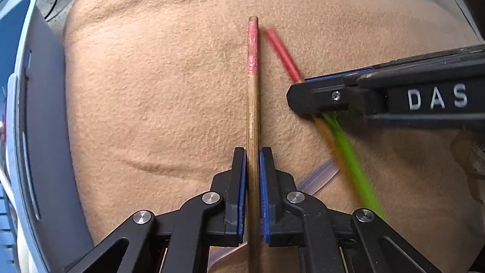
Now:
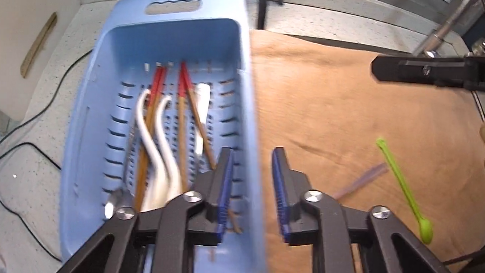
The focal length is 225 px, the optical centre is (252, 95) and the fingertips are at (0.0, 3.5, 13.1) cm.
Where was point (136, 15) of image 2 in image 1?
out of view
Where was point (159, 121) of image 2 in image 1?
[7, 160]
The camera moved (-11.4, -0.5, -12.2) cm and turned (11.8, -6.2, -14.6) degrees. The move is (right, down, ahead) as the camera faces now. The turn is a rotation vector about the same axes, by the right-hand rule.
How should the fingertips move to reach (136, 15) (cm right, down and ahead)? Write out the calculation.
Match in image 1: out of view, so can't triangulate
Depth ≈ 24.0 cm
Right of the camera ≈ -14.5 cm
Down from the camera ≈ -10.0 cm
Offset = (right, down, depth) - fingertips = (-14.5, -10.0, 24.0) - (0.0, 3.5, 13.1) = (-14.5, -13.5, 10.9) cm
Between the fingers? no
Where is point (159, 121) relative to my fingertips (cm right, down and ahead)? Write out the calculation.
Match in image 1: (7, 160)
Lens distortion: too large to triangulate
Depth ≈ 23.6 cm
Right of the camera ≈ -10.4 cm
Down from the camera ≈ 2.9 cm
Offset = (right, down, depth) - fingertips = (-10.4, 2.9, 23.6) - (0.0, 3.5, 13.1) = (-10.4, -0.6, 10.5) cm
Between the fingers? no
